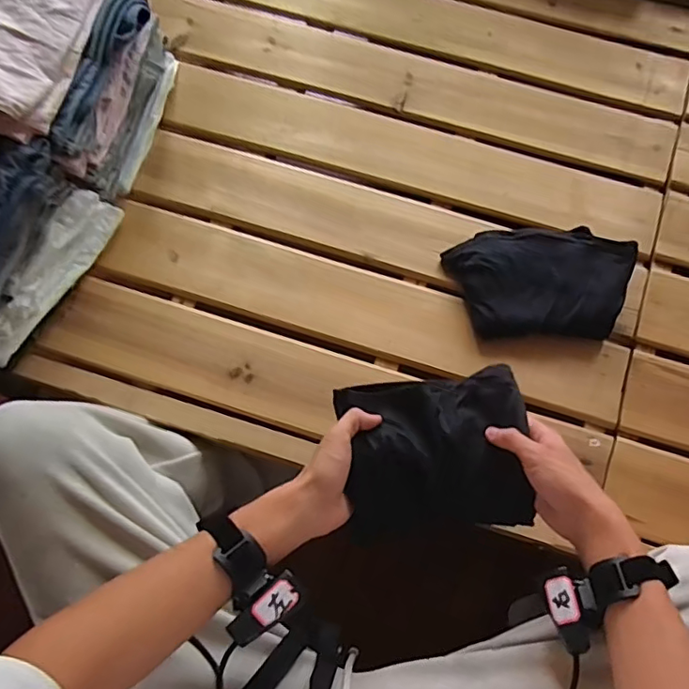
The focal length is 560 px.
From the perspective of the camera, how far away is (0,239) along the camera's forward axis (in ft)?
2.71

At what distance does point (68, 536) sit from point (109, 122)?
26.27 inches

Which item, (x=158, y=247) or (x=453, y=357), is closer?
(x=453, y=357)

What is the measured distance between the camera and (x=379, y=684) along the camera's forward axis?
0.53 m

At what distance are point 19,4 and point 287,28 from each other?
41.6 cm

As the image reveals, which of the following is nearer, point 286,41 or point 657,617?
point 657,617

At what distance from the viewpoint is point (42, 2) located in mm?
966

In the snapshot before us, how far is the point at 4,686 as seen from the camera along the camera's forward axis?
35.4cm

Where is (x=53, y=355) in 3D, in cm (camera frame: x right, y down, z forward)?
(-41.0, 2.2, 84.9)

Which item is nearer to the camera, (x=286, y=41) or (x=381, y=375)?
(x=381, y=375)

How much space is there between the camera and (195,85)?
1.10m

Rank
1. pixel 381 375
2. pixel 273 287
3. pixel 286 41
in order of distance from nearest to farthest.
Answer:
1. pixel 381 375
2. pixel 273 287
3. pixel 286 41

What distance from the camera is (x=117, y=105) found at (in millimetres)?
981

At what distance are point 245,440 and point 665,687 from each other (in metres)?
0.53

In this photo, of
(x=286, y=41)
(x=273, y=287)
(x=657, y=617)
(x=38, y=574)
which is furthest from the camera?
(x=286, y=41)

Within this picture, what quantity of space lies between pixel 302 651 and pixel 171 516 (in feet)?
0.68

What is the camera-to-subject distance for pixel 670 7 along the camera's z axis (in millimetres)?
1116

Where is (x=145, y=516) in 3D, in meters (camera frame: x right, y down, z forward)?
(-0.208, 0.185, 0.597)

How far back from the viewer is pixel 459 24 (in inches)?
44.45

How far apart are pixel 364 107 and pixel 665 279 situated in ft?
1.96

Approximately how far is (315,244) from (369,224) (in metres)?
0.09

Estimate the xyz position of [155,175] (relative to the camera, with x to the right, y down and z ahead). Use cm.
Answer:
(-30.5, -27.0, 101.0)

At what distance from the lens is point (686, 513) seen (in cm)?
64.9
